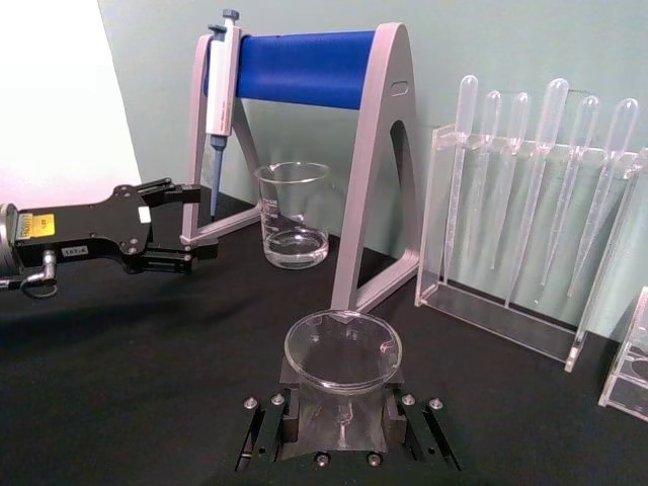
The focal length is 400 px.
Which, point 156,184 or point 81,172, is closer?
point 156,184

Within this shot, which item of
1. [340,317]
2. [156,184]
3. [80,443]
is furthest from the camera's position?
[156,184]

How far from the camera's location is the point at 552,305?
0.399m

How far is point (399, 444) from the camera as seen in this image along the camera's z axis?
0.140 metres

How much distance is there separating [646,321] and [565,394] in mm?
100

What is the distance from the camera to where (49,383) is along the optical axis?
0.339 meters

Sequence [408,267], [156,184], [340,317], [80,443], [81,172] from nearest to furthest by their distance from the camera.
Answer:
[340,317] < [80,443] < [156,184] < [408,267] < [81,172]

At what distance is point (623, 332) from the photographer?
364mm

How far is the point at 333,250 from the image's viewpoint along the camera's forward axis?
1.774 feet

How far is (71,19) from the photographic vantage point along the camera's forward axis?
0.816 m

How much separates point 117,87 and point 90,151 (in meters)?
0.162

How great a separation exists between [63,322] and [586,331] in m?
0.529

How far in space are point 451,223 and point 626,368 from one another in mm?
186

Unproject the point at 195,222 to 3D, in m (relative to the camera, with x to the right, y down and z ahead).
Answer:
(-0.176, -0.029, 0.558)

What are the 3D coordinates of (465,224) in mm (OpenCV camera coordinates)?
(157, -21, 434)

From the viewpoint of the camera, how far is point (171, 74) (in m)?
0.751

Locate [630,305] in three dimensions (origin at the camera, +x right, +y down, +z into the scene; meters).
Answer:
(0.278, 0.056, 0.356)

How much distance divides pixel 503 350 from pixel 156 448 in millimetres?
298

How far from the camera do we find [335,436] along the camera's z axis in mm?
140

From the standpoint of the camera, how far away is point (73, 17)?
818 mm

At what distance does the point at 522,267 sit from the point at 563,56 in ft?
0.651

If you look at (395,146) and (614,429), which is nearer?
(614,429)
